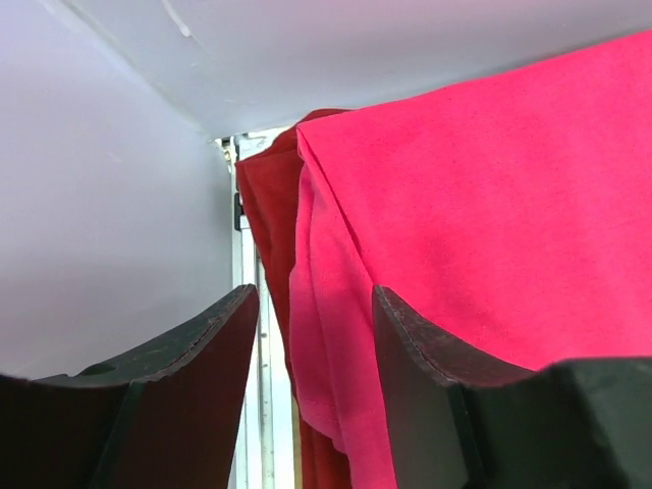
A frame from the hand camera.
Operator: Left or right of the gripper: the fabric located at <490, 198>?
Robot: right
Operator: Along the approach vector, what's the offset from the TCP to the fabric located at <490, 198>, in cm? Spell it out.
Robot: six centimetres
